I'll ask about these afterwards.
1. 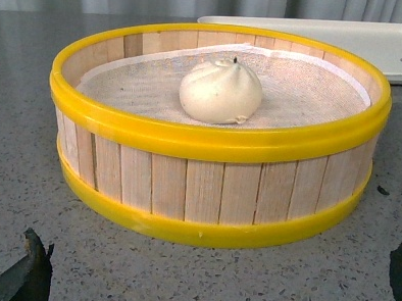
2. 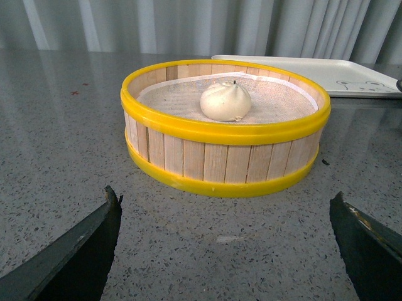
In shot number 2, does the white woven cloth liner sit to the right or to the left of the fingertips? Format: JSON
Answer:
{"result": "right"}
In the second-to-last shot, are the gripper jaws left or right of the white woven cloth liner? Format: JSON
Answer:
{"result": "left"}
